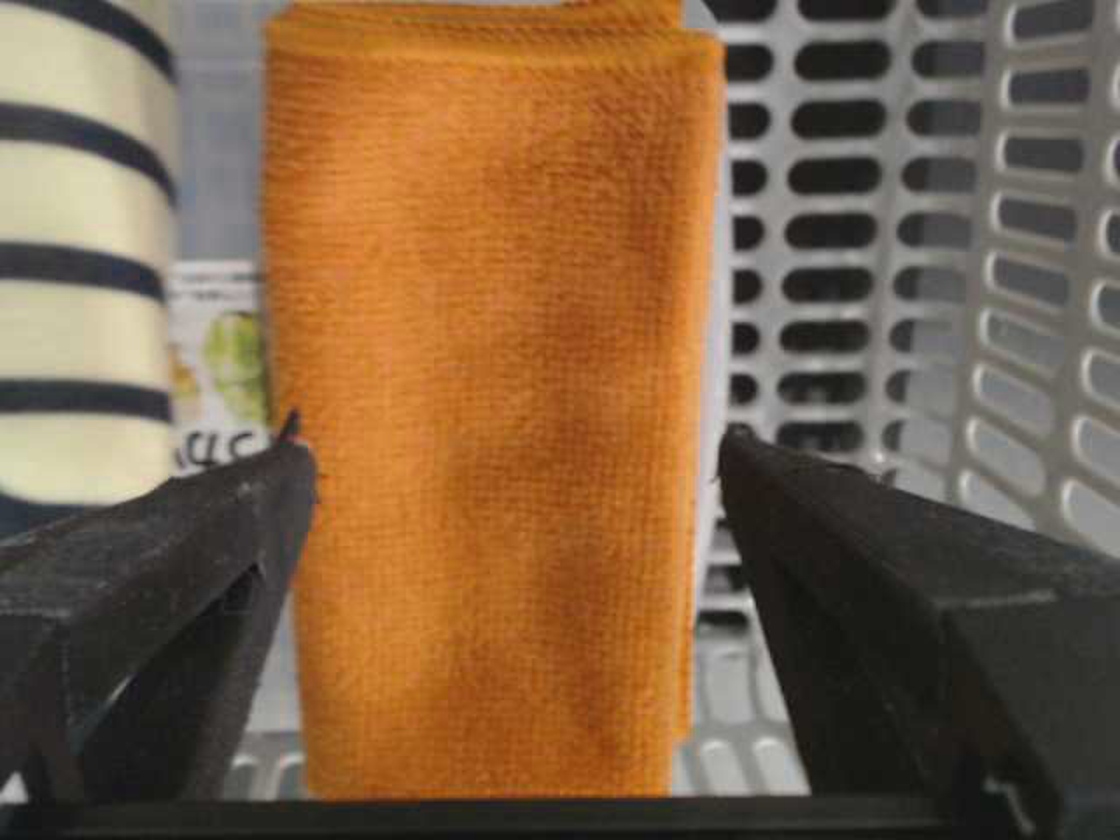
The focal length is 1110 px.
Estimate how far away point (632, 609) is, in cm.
18.4
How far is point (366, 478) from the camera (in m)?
0.18
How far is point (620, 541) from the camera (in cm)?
18.2
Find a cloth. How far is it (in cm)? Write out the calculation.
Position in the image: (492, 403)
Edges: (275, 399), (700, 399)
Size in the image = 700 - 275 = 425 px
True size ≈ 6.8 cm
Depth = focal length × true size / size in the image = 1110 × 6.8 / 425 = 17.8 cm
